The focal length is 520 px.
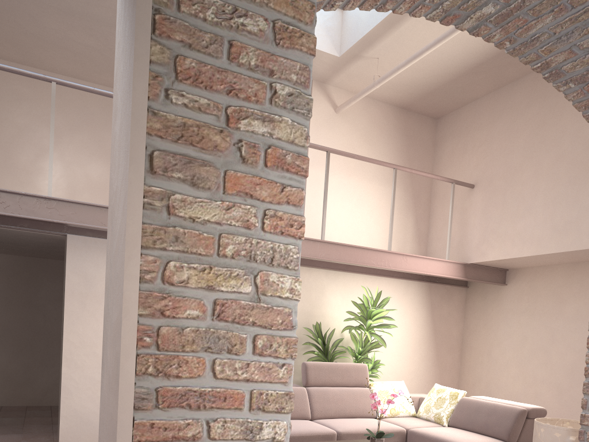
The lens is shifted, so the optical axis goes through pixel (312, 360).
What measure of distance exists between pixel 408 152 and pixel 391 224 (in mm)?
1627

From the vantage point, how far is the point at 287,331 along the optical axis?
1.39 m

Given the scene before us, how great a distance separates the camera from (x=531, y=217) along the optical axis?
5.69 metres

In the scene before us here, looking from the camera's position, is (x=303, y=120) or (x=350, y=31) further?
(x=350, y=31)

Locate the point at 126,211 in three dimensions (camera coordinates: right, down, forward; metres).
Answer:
(-0.42, -0.33, 1.17)

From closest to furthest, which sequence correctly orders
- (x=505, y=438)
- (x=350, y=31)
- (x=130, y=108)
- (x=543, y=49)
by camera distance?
1. (x=130, y=108)
2. (x=543, y=49)
3. (x=505, y=438)
4. (x=350, y=31)

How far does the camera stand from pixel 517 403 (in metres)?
4.99

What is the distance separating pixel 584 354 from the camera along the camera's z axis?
229 inches

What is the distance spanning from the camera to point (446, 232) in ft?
22.6

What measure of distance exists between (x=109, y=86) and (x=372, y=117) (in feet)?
11.2

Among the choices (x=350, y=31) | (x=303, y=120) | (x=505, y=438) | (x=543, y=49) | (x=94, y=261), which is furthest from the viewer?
(x=350, y=31)

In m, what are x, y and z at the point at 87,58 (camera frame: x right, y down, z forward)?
(-2.61, -3.51, 6.06)

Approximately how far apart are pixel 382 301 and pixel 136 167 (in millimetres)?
4880

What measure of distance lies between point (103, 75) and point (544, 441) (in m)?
6.60

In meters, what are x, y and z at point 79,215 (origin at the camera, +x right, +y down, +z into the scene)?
(-1.99, -1.24, 4.46)

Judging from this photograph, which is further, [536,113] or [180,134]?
[536,113]

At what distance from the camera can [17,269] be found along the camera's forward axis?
6.97 metres

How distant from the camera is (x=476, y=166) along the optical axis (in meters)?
6.44

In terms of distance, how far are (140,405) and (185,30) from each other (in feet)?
2.86

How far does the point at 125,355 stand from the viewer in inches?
46.9

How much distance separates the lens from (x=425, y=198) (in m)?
7.13

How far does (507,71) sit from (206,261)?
19.3ft
